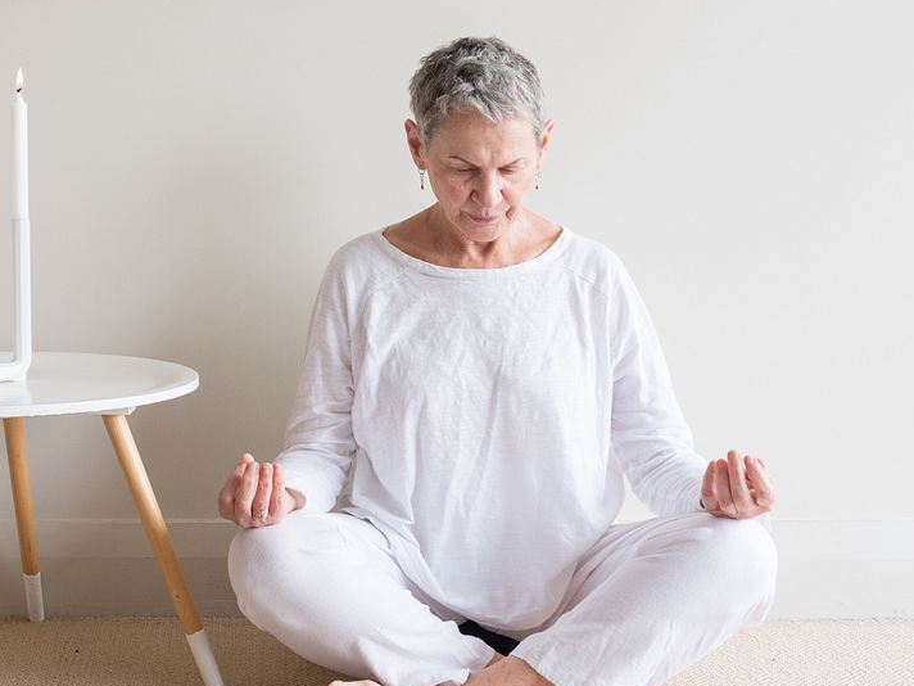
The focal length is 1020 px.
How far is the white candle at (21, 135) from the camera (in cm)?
135.6
